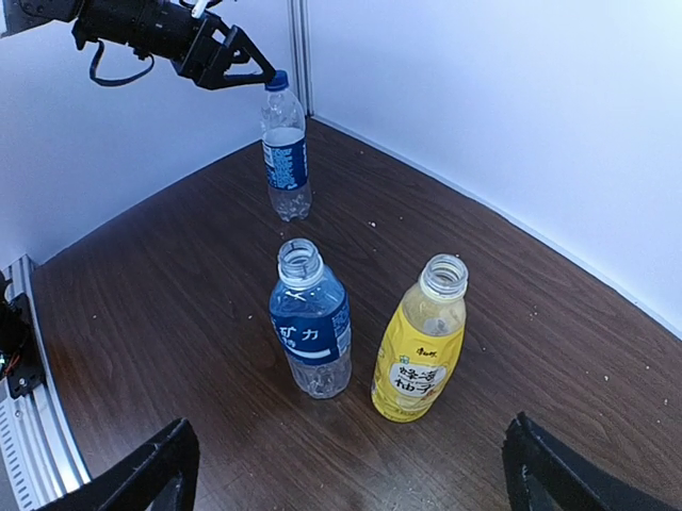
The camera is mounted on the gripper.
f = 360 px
Left or right in the image: which way should the blue label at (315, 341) be moved to line up with the gripper?
Right.
Taking the blue label as the fixed target, in which direction, right or left, must the yellow bottle travel within the frame?
Left.
If the blue cap at (282, 84) had to go to where the yellow bottle at (420, 350) is, what would the move be in the camera's left/right, up/down and forward/back directions?
Right by 13.1cm, down by 27.9cm, back by 16.6cm.
